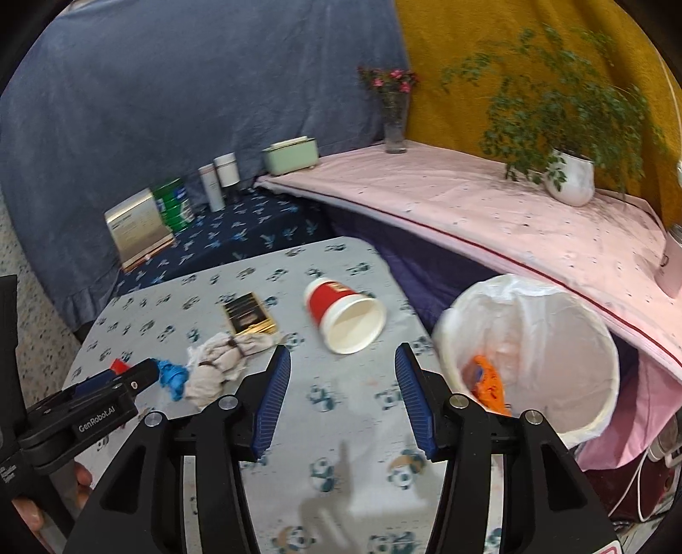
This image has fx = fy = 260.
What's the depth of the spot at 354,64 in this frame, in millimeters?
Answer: Approx. 861 mm
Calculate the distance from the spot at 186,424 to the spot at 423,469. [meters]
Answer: Approx. 0.193 m
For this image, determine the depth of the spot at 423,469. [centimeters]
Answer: Approx. 17.5 cm
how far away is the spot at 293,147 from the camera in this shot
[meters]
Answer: Approx. 0.841 m
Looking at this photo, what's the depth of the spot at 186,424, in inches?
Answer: Approx. 2.6 in
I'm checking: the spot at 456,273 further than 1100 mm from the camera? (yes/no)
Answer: No
